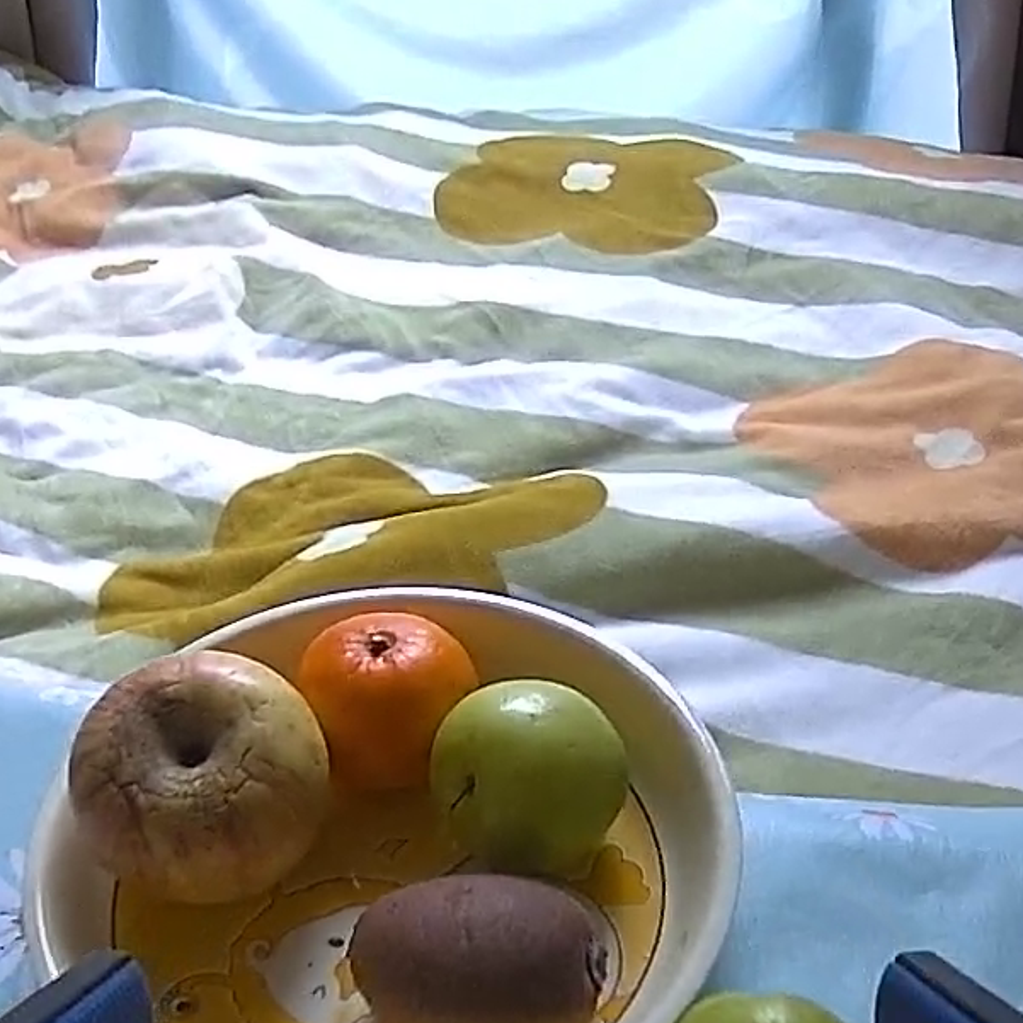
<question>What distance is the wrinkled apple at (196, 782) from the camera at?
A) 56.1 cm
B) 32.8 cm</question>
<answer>B</answer>
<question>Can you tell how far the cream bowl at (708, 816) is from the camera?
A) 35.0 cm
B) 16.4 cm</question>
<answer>A</answer>
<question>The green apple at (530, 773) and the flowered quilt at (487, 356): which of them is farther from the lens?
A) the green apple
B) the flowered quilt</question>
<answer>B</answer>
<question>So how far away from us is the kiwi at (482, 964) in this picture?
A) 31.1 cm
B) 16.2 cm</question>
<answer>A</answer>
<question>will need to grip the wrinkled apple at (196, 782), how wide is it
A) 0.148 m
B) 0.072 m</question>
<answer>B</answer>
